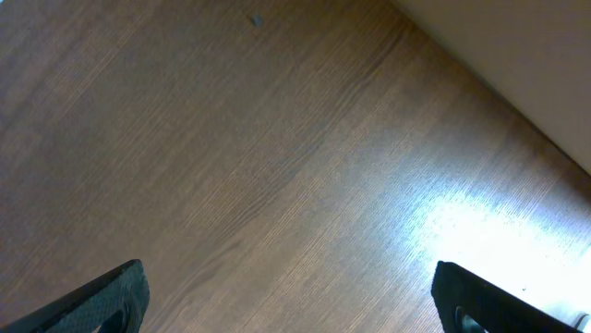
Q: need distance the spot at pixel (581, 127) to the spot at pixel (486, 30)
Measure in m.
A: Around 0.164 m.
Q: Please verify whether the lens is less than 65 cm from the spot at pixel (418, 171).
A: Yes.
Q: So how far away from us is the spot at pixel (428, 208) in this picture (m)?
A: 0.405 m from the camera.
